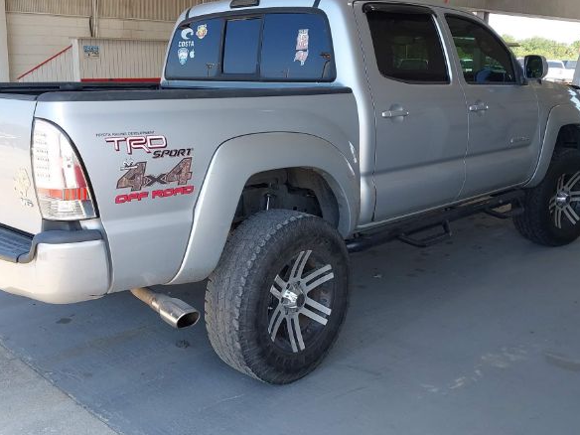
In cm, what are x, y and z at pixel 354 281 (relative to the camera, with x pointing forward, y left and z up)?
(478, -47, -47)

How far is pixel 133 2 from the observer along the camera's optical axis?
53.7 ft

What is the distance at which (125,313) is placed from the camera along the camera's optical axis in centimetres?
408

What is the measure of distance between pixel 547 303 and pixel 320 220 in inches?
83.0

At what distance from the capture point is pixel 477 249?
5.67m

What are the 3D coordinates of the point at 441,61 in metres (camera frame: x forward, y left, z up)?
(4.14, -0.97, 1.01)

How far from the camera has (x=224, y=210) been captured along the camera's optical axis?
9.24ft

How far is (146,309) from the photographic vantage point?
13.6 feet

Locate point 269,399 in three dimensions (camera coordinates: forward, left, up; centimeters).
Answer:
(315, 10, -90)

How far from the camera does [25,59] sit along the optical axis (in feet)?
49.3

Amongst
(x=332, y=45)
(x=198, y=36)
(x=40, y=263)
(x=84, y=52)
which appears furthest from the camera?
(x=84, y=52)

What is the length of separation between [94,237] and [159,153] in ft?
1.39

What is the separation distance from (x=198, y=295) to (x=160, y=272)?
1.70 meters

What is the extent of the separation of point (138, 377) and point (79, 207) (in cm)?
127

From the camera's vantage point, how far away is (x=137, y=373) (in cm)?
335

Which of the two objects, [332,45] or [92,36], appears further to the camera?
[92,36]

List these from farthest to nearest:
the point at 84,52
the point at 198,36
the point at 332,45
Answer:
the point at 84,52, the point at 198,36, the point at 332,45

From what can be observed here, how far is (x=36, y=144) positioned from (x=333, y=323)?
1.80 meters

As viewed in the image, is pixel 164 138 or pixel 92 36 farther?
pixel 92 36

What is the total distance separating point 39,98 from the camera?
235 centimetres

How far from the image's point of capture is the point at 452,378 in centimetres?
343

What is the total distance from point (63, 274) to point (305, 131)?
1383mm
